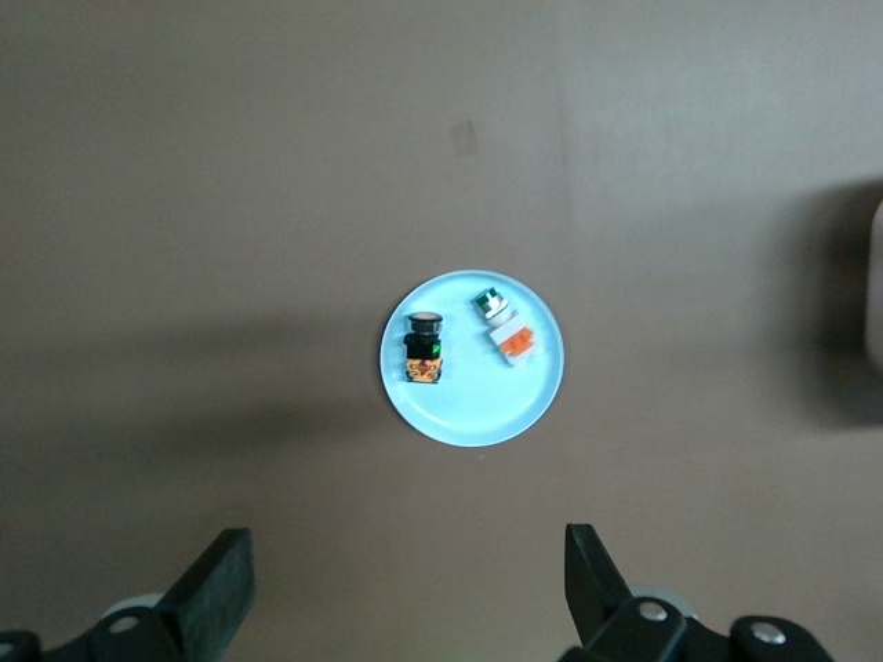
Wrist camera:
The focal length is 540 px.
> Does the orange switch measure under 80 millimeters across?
yes
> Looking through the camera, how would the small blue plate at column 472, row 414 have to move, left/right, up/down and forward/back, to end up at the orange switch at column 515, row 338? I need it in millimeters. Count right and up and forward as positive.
[40, 81, -44]
